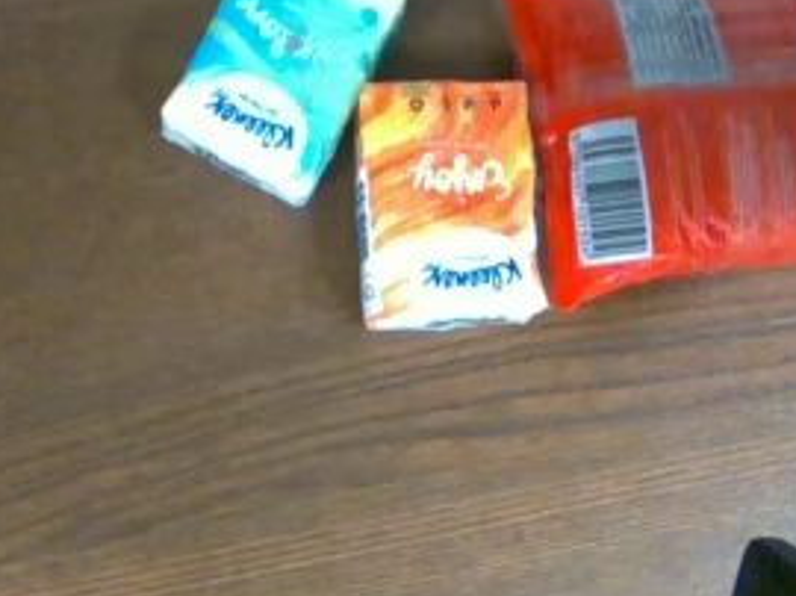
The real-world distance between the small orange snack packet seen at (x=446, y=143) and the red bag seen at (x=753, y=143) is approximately 10 cm.
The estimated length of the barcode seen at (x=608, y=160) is 4 cm.
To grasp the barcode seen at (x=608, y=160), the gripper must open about 2 cm.
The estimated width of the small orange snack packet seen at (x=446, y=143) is 5 cm.
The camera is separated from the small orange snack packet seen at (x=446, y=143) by 29 cm.
